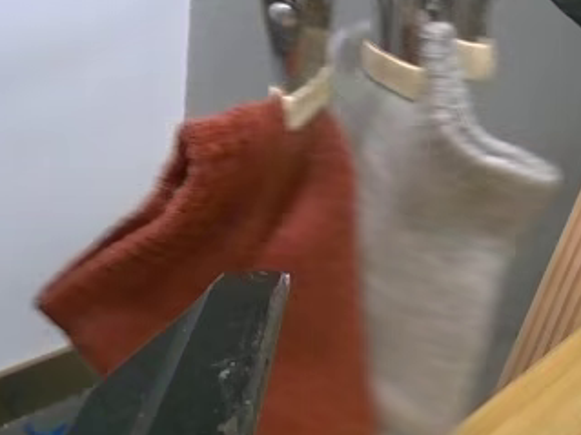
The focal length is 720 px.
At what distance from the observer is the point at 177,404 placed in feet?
0.218

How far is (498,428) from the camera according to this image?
0.359m

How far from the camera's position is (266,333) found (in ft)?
0.256

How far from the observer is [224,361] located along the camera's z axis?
0.072m

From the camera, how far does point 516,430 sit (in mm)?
357

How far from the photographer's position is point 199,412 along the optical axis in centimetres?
6.6

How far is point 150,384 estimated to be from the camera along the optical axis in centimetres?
7.0

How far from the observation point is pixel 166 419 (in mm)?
65

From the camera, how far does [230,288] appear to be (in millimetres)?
86
